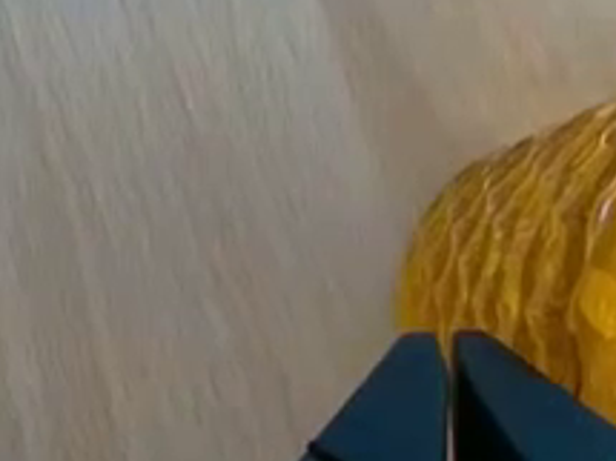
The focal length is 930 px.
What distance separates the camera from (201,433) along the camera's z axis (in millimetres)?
158

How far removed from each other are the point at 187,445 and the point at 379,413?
0.272 feet

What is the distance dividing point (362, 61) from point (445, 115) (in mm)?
18

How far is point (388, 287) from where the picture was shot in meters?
0.166

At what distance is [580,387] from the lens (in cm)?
10.4

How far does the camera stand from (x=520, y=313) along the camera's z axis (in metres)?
0.118

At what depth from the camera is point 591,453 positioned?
0.238 feet

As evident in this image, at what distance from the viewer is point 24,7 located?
0.498 ft

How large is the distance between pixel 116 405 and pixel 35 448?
1.4 centimetres

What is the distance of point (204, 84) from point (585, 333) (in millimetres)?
81

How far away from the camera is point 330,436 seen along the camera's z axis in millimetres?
78

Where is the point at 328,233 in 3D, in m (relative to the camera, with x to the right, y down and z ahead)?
(0.004, 0.000, 0.163)

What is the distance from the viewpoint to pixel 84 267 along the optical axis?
0.506ft

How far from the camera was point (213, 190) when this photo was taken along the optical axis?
159 millimetres

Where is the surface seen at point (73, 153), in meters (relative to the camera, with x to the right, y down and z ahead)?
(-0.038, -0.013, 0.154)

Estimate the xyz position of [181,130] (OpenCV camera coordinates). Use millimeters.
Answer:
(-21, -17, 158)

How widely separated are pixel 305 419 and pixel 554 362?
64mm
